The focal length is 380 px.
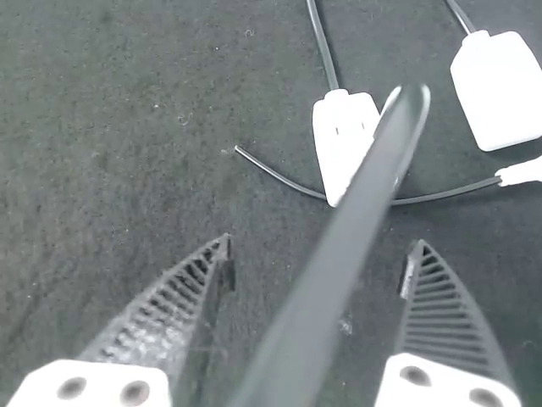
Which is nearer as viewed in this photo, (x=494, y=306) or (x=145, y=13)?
(x=494, y=306)

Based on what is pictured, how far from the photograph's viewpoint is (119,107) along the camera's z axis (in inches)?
8.49

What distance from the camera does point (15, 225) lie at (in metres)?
0.206

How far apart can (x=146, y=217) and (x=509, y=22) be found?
0.693 ft

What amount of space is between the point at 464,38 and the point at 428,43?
18 mm

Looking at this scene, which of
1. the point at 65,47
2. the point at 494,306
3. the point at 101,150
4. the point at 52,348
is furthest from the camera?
the point at 65,47

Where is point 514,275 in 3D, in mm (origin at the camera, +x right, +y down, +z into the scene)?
(107, 34, 167)

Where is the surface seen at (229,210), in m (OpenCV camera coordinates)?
(-0.019, 0.006, 0.192)

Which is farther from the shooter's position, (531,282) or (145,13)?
(145,13)

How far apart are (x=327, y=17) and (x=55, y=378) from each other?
0.676ft

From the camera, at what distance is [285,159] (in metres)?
0.195

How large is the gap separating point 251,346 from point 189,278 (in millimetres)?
82

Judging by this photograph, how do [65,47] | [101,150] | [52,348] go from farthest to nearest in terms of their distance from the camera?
[65,47] > [101,150] > [52,348]

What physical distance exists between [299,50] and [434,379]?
0.584 feet

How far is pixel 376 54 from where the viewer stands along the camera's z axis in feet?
0.665

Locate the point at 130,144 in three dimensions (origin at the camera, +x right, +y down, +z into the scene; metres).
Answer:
(-0.073, -0.029, 0.209)

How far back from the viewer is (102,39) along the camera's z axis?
22.9 centimetres

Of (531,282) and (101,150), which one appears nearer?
(531,282)

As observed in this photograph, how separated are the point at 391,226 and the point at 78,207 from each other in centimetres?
16.0

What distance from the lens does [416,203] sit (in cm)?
18.1

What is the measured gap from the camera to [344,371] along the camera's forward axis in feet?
0.547

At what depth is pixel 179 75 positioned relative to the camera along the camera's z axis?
215 millimetres

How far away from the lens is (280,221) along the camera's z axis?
18.7 centimetres
